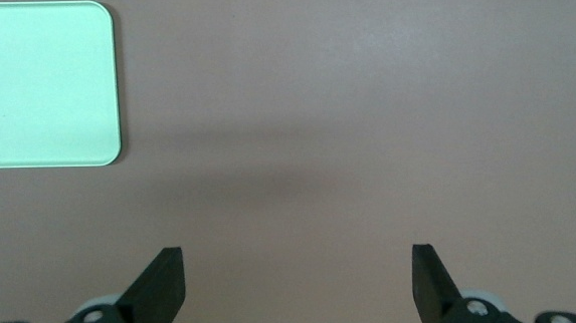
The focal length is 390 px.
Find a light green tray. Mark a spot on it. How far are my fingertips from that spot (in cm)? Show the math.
Where the fingertips would meet: pixel (298, 251), depth ≈ 16.4 cm
Light green tray: pixel (58, 98), depth ≈ 62.8 cm
Ahead = object depth - fingertip depth = 62.8 - 16.4 = 46.4 cm
Right of the fingertips ≈ -42.2 cm
Down from the fingertips ≈ -7.8 cm
Total distance = √(ahead² + right² + down²) = √(46.4² + (-42.2)² + (-7.8)²) = 63.2 cm
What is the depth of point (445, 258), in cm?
65.6
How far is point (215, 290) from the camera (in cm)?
66.4
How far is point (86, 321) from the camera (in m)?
0.10
